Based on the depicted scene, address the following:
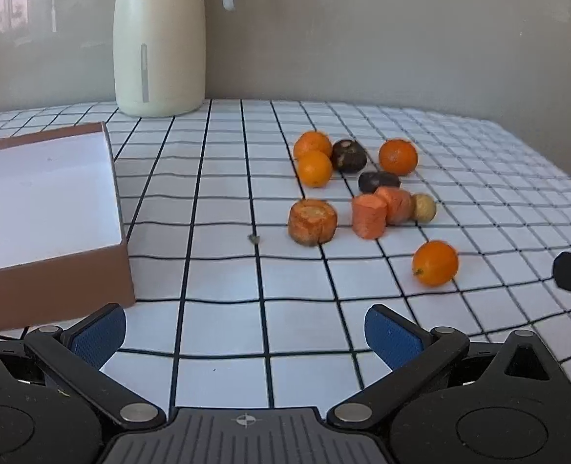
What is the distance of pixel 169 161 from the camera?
0.358m

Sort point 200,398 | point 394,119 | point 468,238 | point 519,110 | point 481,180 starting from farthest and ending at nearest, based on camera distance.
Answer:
point 519,110 → point 394,119 → point 481,180 → point 468,238 → point 200,398

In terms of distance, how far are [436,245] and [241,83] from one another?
0.445 m

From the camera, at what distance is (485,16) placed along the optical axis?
0.526 m

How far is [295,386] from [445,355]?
10.6 cm

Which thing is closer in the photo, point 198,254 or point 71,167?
point 198,254

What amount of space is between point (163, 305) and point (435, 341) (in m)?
0.159

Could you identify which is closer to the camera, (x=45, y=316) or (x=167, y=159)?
(x=45, y=316)

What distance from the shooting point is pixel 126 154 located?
0.365 m

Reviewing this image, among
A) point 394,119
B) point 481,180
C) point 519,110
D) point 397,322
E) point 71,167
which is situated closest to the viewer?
point 397,322

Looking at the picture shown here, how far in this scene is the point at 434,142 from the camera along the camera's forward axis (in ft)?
1.605

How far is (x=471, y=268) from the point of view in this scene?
0.262 meters

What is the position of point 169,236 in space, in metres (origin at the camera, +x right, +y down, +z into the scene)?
(-0.085, 0.004, 0.259)

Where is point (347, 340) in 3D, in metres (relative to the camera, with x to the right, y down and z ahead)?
(0.036, 0.061, 0.200)

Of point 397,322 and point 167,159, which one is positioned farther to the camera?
point 167,159

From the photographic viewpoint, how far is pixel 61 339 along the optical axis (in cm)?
8.6

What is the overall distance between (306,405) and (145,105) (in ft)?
1.400

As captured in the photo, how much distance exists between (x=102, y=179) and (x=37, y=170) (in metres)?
0.081

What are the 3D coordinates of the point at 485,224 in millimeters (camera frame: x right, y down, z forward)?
(197, -6, 318)

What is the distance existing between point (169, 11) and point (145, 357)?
413 mm

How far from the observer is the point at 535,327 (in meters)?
0.211

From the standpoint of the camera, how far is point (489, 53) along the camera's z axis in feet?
1.871

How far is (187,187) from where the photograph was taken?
319 millimetres
